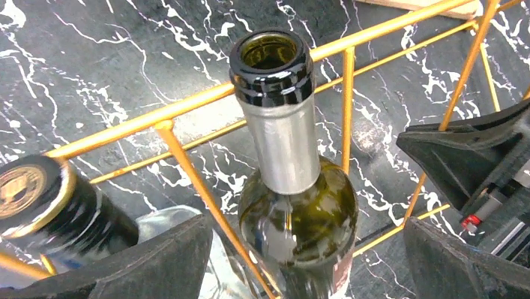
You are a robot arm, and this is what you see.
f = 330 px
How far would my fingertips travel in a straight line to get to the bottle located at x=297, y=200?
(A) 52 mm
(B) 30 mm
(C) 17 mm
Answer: (C) 17 mm
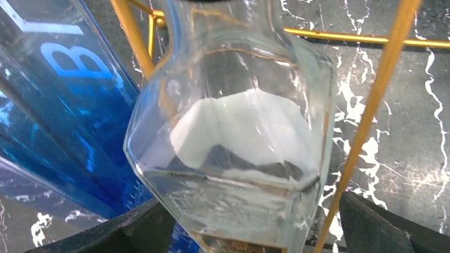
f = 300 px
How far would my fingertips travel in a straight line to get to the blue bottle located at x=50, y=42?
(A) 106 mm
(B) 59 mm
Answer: (A) 106 mm
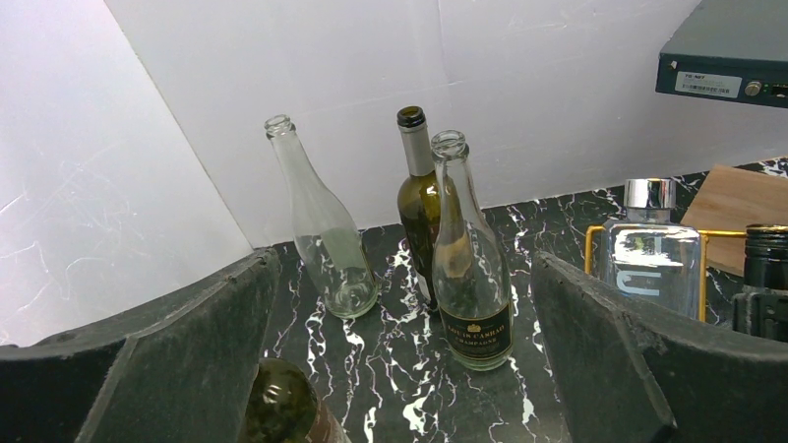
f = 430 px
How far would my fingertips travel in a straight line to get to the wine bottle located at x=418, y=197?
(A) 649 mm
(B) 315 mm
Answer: (B) 315 mm
